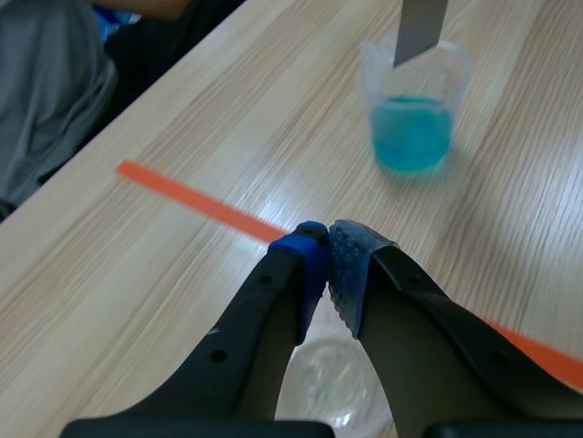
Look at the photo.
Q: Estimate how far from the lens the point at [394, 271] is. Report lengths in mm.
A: Around 93 mm.
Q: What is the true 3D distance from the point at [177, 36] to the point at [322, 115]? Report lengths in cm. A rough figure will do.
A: Close to 51 cm.
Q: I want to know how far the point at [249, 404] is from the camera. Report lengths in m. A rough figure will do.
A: Maybe 0.06 m.
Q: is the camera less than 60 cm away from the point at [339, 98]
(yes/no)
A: yes
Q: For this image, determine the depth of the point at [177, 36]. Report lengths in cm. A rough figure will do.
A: 79 cm or so.
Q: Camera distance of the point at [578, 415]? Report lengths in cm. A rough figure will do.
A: Roughly 5 cm.
